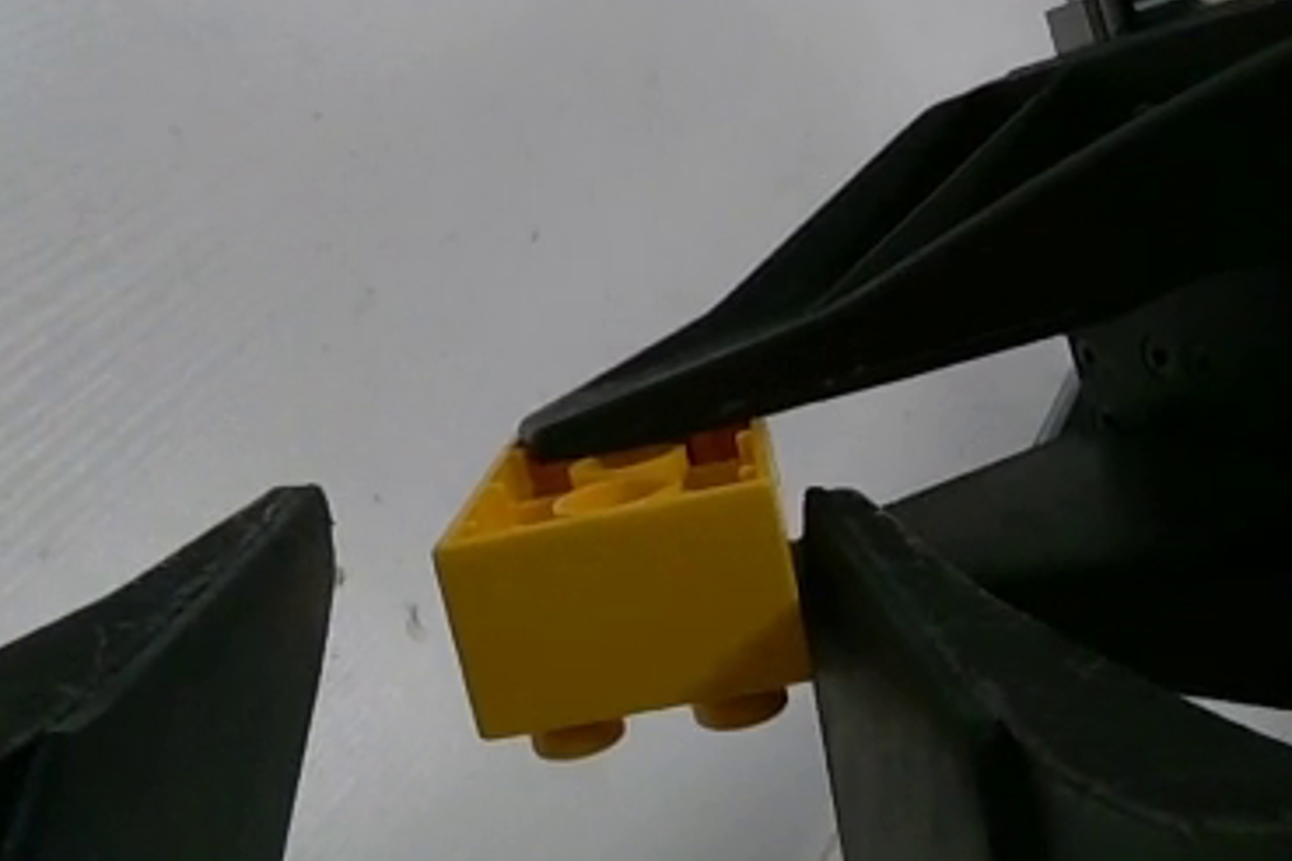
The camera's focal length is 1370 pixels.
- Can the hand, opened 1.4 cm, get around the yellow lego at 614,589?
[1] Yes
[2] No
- [2] No
